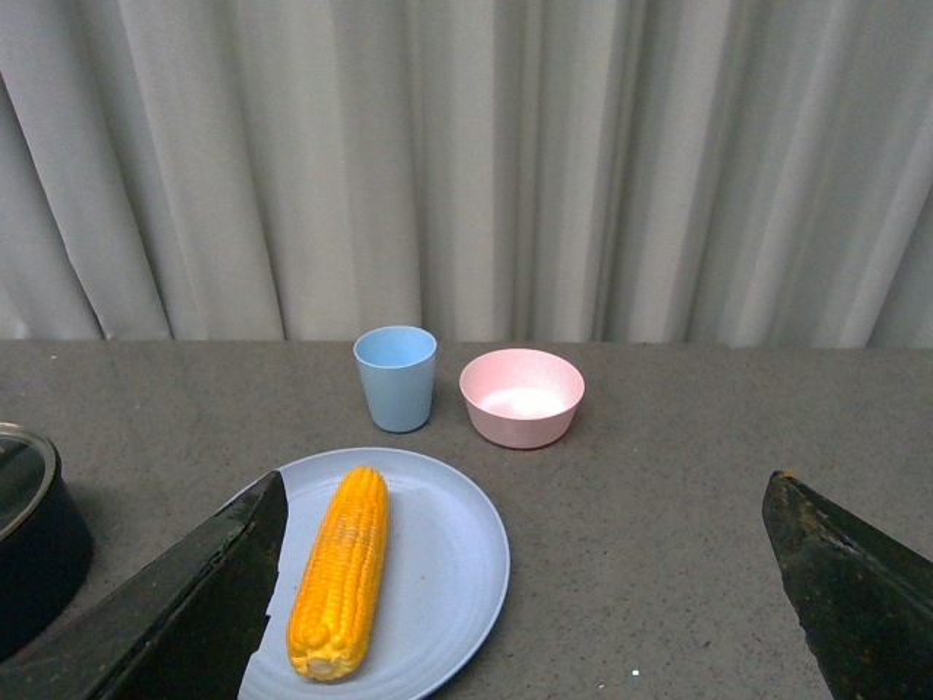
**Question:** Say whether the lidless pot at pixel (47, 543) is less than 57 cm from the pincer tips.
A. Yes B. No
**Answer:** A

